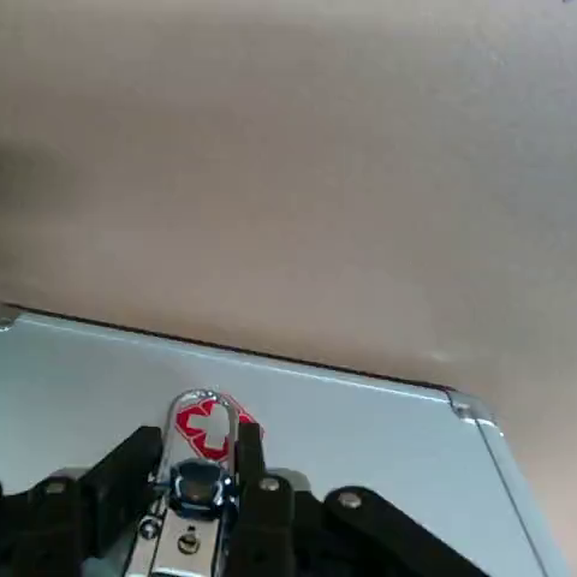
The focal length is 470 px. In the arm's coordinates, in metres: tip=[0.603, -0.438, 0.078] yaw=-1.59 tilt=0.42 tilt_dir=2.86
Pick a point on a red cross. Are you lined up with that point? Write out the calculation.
Red cross: at (208, 427)
Spot straight below the gripper: (197, 446)
Offset right in the image ≈ 0.001 m
Offset up in the image ≈ -0.007 m, after correcting for the viewing angle (in raw pixels, the point is above the landing spot)
Image right, in the arm's axes = (cos(yaw), sin(yaw)) = (cos(-1.59), sin(-1.59)) = (-0.019, -1.000)
Image up, in the arm's axes = (-sin(yaw), cos(yaw)) = (1.000, -0.019)
Move = offset right × image right + offset up × image up = 0.001 × (-0.019, -1.000) + (-0.007) × (1.000, -0.019) = (-0.007, -0.001) m
Target = tip + move = (0.603, -0.438) + (-0.007, -0.001) = (0.596, -0.439) m
Length of the move = √((-0.007)² + (-0.001)²) = 0.007 m
Lined up (within 0.02 m)? 0.007 < 0.02, so yes
